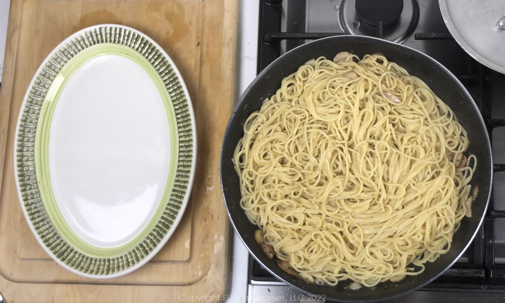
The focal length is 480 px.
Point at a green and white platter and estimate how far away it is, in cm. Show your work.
Pixel: (105, 151)
Edge pixels: (97, 276), (113, 24)
Size in pixels = √((113 - 97)² + (276 - 24)²) = 253 px
True size ≈ 33.7 cm
Distance = focal length · true size / size in pixels = 480 · 33.7 / 253 = 63.9 cm
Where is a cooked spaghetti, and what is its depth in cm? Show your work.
Pixel: (353, 173)
Edge pixels: (244, 133), (470, 213)
Size in pixels = √((470 - 244)² + (213 - 133)²) = 240 px
True size ≈ 29.8 cm
Distance = focal length · true size / size in pixels = 480 · 29.8 / 240 = 59.6 cm
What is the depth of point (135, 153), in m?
0.64
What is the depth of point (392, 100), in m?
0.60
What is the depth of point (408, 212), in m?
0.59
